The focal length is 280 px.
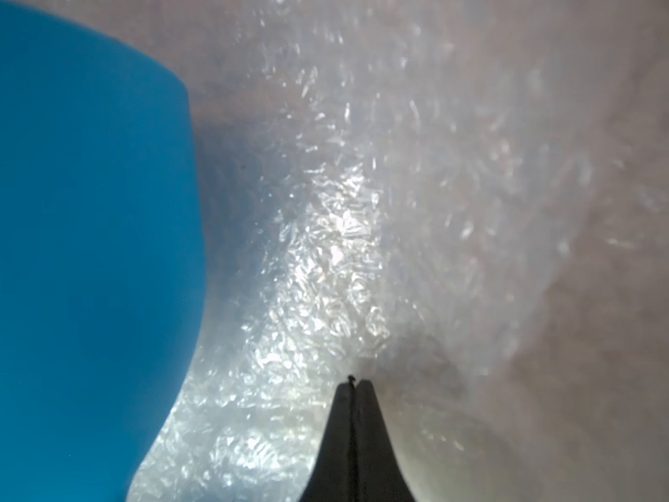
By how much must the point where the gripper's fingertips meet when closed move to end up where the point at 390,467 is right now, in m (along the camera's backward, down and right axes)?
(0.034, -0.005, 0.006)

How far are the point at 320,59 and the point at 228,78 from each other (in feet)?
0.108

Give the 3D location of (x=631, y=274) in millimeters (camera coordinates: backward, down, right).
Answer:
(-69, 6, 79)

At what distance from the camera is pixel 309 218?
0.311 ft

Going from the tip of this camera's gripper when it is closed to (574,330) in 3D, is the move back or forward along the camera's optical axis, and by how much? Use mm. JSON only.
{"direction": "back", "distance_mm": 21}

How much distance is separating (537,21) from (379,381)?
0.105m

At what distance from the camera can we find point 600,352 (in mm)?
74

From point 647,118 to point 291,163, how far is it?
0.315ft

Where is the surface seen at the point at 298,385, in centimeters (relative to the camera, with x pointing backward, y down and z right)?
(-10.5, 4.6, -1.3)

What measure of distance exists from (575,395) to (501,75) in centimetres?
8.6

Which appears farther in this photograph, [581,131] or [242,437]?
[242,437]

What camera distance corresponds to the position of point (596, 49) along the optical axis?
6.4cm

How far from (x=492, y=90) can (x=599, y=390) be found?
83mm

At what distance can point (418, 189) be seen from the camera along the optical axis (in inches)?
3.23

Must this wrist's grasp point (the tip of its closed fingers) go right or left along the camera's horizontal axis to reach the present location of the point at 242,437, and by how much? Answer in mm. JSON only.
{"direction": "left", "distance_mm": 43}

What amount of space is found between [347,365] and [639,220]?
9.1cm

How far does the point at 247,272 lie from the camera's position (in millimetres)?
106

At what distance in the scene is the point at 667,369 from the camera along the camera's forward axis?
6.9 centimetres

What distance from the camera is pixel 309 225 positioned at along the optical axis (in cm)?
9.5

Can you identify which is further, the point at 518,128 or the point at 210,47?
the point at 210,47

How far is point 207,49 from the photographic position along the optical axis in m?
0.098

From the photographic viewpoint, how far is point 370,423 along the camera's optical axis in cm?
7.4

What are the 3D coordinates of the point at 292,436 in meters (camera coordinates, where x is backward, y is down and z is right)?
(-0.108, 0.065, -0.015)

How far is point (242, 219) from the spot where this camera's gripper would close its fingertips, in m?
0.072

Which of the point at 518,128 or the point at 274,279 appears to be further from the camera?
the point at 274,279
